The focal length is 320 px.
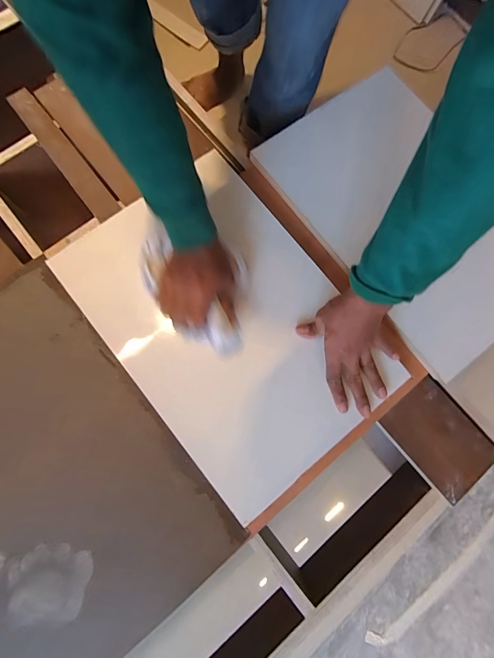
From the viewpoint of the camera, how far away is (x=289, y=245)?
0.546 metres

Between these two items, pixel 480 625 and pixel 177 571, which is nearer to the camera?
pixel 177 571

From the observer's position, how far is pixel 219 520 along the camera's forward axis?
0.466 m

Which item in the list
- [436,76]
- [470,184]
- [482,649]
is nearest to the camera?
[470,184]

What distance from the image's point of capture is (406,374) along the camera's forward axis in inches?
19.73

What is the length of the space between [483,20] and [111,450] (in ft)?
1.912

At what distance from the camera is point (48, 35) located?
26.3 centimetres

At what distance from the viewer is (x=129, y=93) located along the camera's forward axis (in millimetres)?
305

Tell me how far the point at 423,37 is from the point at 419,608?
63.32 inches

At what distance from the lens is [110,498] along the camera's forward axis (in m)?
0.467

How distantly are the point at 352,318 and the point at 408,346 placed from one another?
0.177 metres

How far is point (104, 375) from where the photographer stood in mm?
500

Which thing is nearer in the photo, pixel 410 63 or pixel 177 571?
pixel 177 571

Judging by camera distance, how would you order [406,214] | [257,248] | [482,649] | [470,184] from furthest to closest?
1. [482,649]
2. [257,248]
3. [406,214]
4. [470,184]

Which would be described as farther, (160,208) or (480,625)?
(480,625)

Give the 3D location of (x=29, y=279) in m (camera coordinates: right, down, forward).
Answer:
(-0.357, -0.081, 0.533)

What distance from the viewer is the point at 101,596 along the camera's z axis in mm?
432

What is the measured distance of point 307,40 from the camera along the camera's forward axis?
0.473 m

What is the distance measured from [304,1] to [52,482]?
2.462 ft

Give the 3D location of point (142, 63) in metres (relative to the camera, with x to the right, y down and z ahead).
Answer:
(-0.099, -0.252, 0.308)

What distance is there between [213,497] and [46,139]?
68.5 centimetres

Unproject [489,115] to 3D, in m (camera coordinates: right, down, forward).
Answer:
(0.151, -0.133, 0.201)

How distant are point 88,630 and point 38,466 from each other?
0.729 ft
